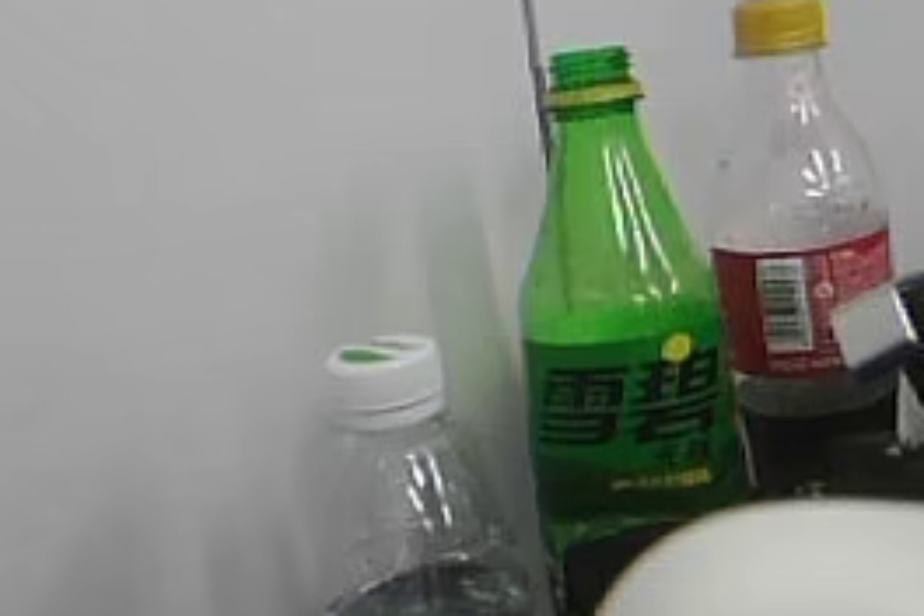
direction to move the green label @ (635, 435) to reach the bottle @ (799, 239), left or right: right
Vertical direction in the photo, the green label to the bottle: up.
